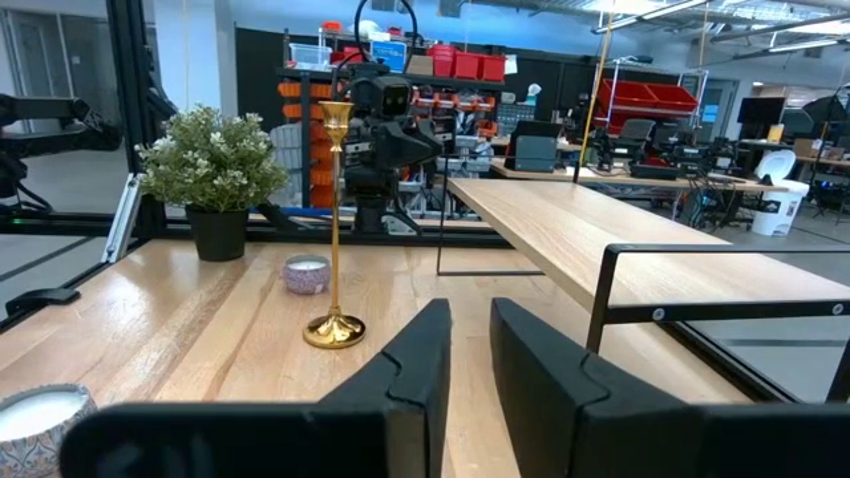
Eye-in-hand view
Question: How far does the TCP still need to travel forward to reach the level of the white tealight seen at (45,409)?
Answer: ~132 mm

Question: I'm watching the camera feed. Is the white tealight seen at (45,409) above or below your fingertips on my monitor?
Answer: below

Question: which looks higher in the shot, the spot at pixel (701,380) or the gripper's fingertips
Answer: the gripper's fingertips

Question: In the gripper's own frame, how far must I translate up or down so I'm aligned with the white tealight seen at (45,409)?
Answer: 152 mm down

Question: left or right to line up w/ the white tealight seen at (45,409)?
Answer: left

